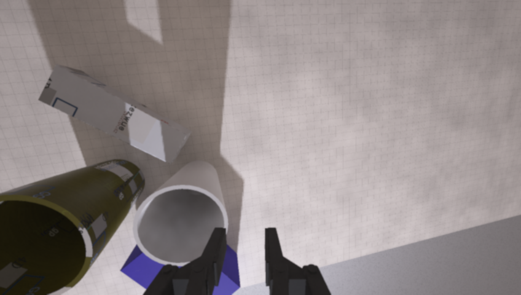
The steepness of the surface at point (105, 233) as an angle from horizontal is 86°.
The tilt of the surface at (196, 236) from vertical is 6°.
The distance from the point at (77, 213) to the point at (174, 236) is 76 mm.
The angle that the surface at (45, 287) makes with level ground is 87°.
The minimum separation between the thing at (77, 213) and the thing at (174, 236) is 20 mm.
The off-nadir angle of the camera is 16°.
